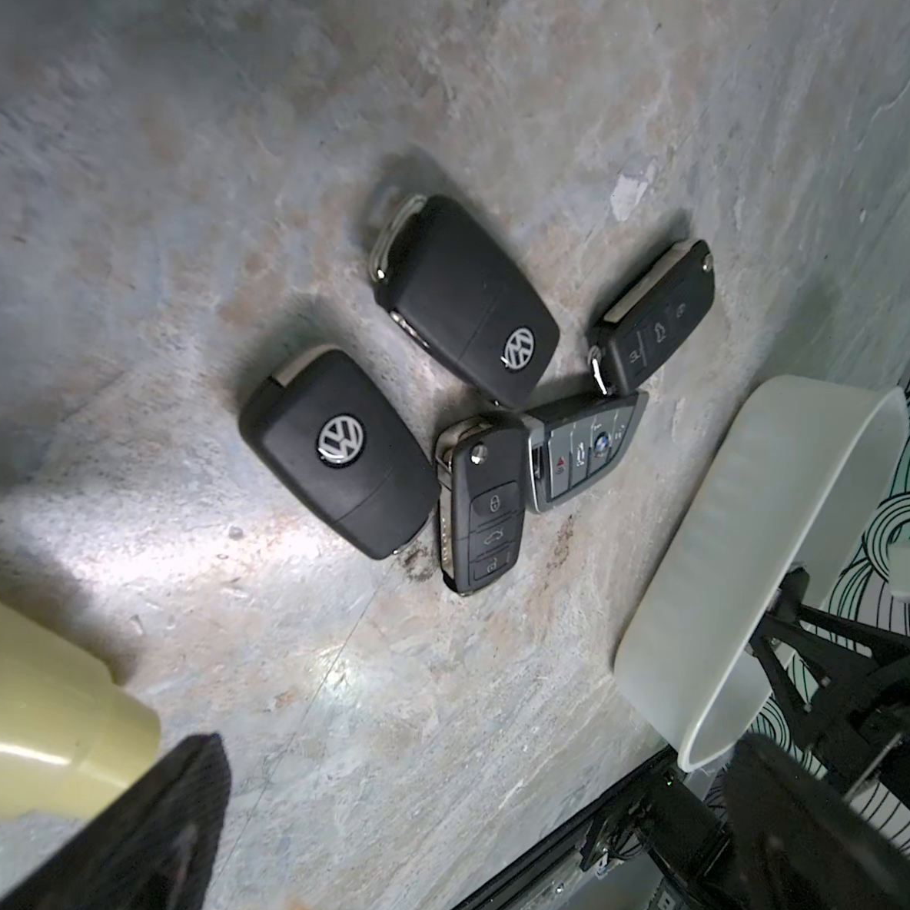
Getting the TCP in line with the loose keys located at (337, 450) takes 3.4 centimetres left and 3.2 centimetres up.
Depth-wise, along the approach, the loose keys located at (337, 450) lies in front of the fingers by 5.6 centimetres.
